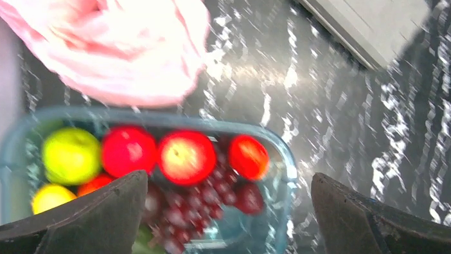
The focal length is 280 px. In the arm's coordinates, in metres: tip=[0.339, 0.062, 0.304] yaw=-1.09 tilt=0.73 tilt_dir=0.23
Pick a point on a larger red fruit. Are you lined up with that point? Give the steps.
Larger red fruit: at (130, 152)
Going straight down, the gripper lands at: (193, 129)
Error right in the picture ~ -0.080 m
Error up in the picture ~ -0.027 m
Picture right, in the arm's axes = (cos(yaw), sin(yaw)) = (cos(-1.09), sin(-1.09)) = (0.462, -0.887)
Picture up, in the arm's axes = (-sin(yaw), cos(yaw)) = (0.887, 0.462)
Move = error right * picture right + error up * picture up = -0.080 * (0.462, -0.887) + (-0.027) * (0.887, 0.462) = (-0.061, 0.058) m
Target = tip + move = (0.339, 0.062) + (-0.061, 0.058) = (0.278, 0.120) m
Length of the move = sqrt((-0.061)**2 + 0.058**2) = 0.084 m
Lined up (within 0.02 m)? 0.084 >= 0.02, so no
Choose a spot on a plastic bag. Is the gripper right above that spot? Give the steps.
Plastic bag: at (117, 36)
Going straight down, the gripper lands at: (193, 129)
Error right in the picture ~ -0.077 m
Error up in the picture ~ 0.100 m
Picture right, in the arm's axes = (cos(yaw), sin(yaw)) = (cos(-1.09), sin(-1.09)) = (0.462, -0.887)
Picture up, in the arm's axes = (-sin(yaw), cos(yaw)) = (0.887, 0.462)
Move = error right * picture right + error up * picture up = -0.077 * (0.462, -0.887) + 0.100 * (0.887, 0.462) = (0.053, 0.114) m
Target = tip + move = (0.339, 0.062) + (0.053, 0.114) = (0.392, 0.176) m
Length of the move = sqrt(0.053**2 + 0.114**2) = 0.126 m
Lined up (within 0.02 m)? 0.126 >= 0.02, so no
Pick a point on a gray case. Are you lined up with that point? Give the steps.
Gray case: at (374, 16)
Going straight down, the gripper lands at: (193, 129)
Error right in the picture ~ 0.264 m
Error up in the picture ~ 0.156 m
Picture right, in the arm's axes = (cos(yaw), sin(yaw)) = (cos(-1.09), sin(-1.09)) = (0.462, -0.887)
Picture up, in the arm's axes = (-sin(yaw), cos(yaw)) = (0.887, 0.462)
Move = error right * picture right + error up * picture up = 0.264 * (0.462, -0.887) + 0.156 * (0.887, 0.462) = (0.260, -0.162) m
Target = tip + move = (0.339, 0.062) + (0.260, -0.162) = (0.599, -0.100) m
Length of the move = sqrt(0.260**2 + (-0.162)**2) = 0.306 m
Lined up (within 0.02 m)? 0.306 >= 0.02, so no
